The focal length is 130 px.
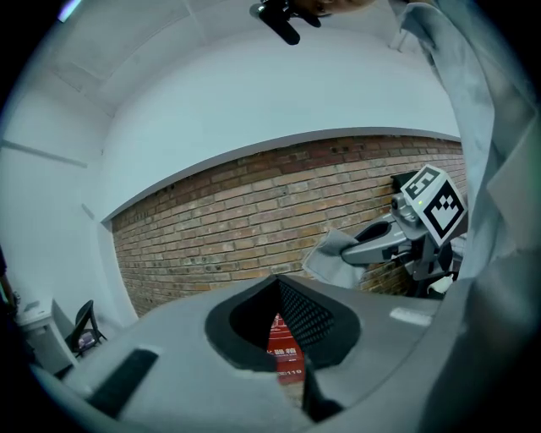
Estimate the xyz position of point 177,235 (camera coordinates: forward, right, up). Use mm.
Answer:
(741, -653, -140)

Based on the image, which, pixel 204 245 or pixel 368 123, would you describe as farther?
pixel 204 245

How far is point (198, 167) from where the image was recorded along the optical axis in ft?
2.034

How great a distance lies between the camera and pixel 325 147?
2.159 feet

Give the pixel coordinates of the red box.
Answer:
[286, 346]

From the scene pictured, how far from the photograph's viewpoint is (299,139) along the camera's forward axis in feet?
1.939

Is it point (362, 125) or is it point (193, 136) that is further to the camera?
point (193, 136)

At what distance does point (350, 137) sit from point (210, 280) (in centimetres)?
124.6

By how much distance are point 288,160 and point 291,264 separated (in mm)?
573

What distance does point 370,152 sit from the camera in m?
0.628

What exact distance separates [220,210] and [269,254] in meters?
0.377

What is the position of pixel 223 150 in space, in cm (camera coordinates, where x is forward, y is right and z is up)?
(56.5, -24.4, 31.5)

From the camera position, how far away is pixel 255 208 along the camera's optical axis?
689mm

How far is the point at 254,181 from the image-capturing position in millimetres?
694

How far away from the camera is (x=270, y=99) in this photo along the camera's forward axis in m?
0.541

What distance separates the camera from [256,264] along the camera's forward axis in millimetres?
678

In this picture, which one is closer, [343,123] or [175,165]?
[343,123]

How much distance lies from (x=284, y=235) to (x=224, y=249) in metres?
0.357
